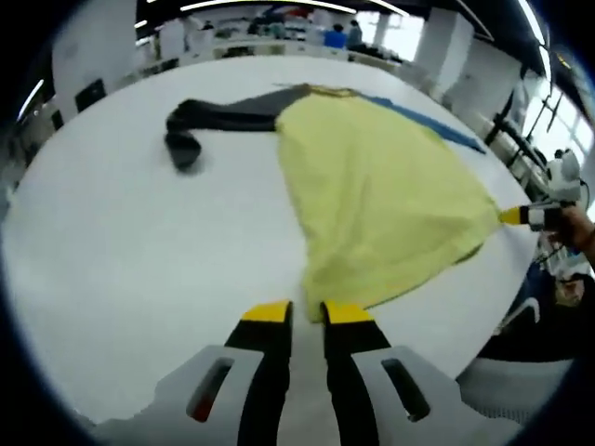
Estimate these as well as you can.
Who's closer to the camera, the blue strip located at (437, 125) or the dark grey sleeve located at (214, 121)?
For the blue strip located at (437, 125) versus the dark grey sleeve located at (214, 121), closer to the camera is the dark grey sleeve.
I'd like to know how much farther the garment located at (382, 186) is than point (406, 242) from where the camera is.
Measured from the camera, the garment located at (382, 186) sits behind point (406, 242) by 3.9 cm.
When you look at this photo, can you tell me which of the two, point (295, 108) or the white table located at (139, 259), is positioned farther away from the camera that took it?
Depth comparison of point (295, 108) and the white table located at (139, 259): the farther is point (295, 108).
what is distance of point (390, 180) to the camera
In camera coordinates, point (390, 180) has a depth of 20.8 cm.
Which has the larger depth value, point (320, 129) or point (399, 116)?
In this photo, of point (320, 129) and point (399, 116), the more distant one is point (399, 116).
